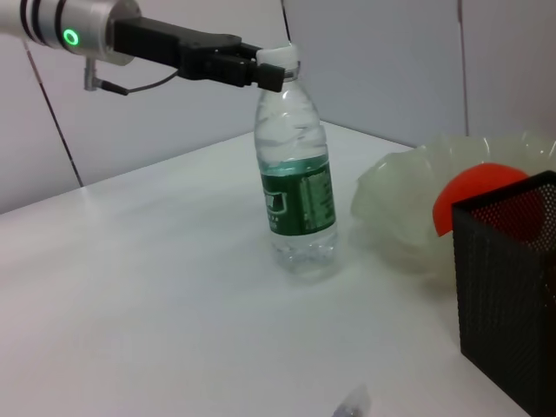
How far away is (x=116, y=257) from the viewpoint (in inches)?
22.60

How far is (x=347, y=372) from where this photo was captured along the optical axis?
352 millimetres

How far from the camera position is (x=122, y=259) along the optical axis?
0.57m

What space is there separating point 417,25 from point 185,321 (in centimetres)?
43.1

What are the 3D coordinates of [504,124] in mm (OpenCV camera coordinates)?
(232, -90, 559)

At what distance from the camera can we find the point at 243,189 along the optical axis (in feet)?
2.25

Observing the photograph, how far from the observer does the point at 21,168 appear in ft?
2.60

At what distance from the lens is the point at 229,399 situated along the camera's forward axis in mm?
349

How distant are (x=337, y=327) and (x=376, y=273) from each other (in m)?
0.08

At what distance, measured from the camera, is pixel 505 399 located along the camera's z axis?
0.31 metres

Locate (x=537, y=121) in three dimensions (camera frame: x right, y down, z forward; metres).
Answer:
(0.249, -0.087, 0.522)

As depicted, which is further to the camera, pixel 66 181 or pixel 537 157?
pixel 66 181

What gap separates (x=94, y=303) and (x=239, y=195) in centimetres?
24.1

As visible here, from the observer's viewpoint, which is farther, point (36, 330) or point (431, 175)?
point (431, 175)

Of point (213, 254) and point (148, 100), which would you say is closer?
point (213, 254)

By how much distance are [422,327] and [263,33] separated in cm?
64.6

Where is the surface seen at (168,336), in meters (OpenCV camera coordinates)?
(-0.092, 0.102, 0.425)

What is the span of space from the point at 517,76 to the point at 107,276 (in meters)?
0.46

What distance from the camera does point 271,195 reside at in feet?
1.42

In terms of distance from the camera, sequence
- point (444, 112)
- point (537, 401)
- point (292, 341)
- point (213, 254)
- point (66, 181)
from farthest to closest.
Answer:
point (66, 181) > point (444, 112) > point (213, 254) > point (292, 341) > point (537, 401)

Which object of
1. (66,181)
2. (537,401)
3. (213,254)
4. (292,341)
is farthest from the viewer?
(66,181)

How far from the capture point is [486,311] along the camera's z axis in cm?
30.6

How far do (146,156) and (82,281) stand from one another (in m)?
0.37
